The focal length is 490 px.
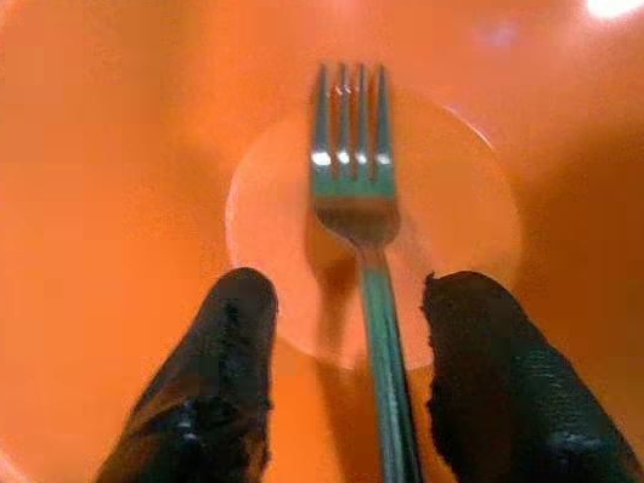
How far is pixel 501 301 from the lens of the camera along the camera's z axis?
0.08 meters

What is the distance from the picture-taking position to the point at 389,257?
6.12 inches

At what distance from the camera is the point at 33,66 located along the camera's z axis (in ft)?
0.36

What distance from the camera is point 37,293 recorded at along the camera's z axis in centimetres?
10.4

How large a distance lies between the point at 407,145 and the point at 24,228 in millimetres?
111

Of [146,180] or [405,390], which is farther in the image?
[146,180]

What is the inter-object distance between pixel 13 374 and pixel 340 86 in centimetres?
11.9

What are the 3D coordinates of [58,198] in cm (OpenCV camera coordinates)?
(-6.1, -1.0, 11.4)

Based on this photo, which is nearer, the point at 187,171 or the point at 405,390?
the point at 405,390

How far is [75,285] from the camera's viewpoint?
111mm

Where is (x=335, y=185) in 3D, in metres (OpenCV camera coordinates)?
(0.004, -0.017, 0.153)

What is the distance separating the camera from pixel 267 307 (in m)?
0.09

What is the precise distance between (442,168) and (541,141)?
0.03 meters

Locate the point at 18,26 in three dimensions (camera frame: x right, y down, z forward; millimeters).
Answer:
(-65, -46, 106)

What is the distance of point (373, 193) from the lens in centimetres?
15.2

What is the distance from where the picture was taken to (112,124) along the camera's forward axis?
4.95 inches

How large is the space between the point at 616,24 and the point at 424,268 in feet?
0.30

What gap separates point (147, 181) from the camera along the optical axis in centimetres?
13.4

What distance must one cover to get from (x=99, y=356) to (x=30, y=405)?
0.02m
